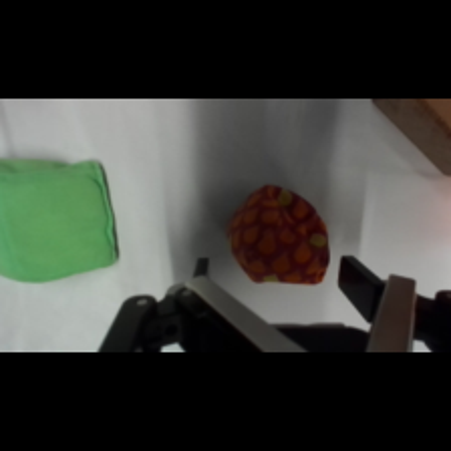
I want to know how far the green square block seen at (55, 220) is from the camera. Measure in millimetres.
168 millimetres
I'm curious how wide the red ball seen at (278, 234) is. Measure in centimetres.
6.5 centimetres
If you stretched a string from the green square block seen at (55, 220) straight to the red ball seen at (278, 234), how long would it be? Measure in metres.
0.152 metres
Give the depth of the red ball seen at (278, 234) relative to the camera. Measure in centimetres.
15.1 centimetres
